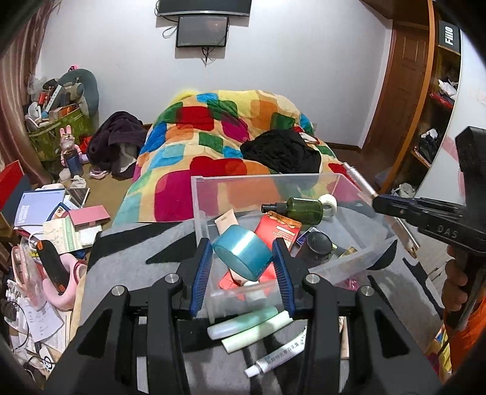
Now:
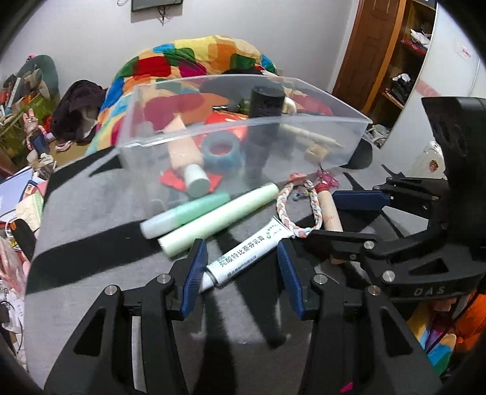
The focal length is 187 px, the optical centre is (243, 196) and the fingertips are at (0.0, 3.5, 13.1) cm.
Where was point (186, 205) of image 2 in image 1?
[245, 317]
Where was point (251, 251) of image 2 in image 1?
[289, 353]
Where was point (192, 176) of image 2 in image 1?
[255, 297]
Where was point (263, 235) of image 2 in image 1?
[298, 342]
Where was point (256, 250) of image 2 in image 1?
[292, 353]
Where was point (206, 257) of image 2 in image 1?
[256, 355]
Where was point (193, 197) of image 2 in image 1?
[249, 309]
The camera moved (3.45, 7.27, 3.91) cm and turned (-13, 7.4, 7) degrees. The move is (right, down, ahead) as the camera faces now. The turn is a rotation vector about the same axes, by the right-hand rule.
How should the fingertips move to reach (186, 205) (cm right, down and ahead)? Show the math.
Match in image 1: (245, 317)
Lens distortion: too large to triangulate
Depth ≈ 13.2 cm
Right of the camera = (x − centre x) × depth ÷ focal length = (186 − 243) × 13.2 ÷ 187 = -4.0 cm
Down from the camera = (y − centre y) × depth ÷ focal length = (205 − 196) × 13.2 ÷ 187 = 0.6 cm
Offset = (right, down, depth) − fingertips = (-4.0, 0.6, 13.2) − (0.0, 3.5, 13.1) = (-4.0, -2.9, 0.1) cm
If I closed now, would that point be between the fingertips? no
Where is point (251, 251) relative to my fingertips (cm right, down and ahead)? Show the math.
Match in image 1: (289, 353)
Lens distortion: too large to triangulate
Depth ≈ 12.0 cm
Right of the camera = (x − centre x) × depth ÷ focal length = (251 − 243) × 12.0 ÷ 187 = 0.5 cm
Down from the camera = (y − centre y) × depth ÷ focal length = (251 − 196) × 12.0 ÷ 187 = 3.5 cm
Offset = (right, down, depth) − fingertips = (0.5, 3.5, 12.0) − (0.0, 3.5, 13.1) = (0.5, 0.0, -1.1) cm
If I closed now, would that point be between the fingertips? yes
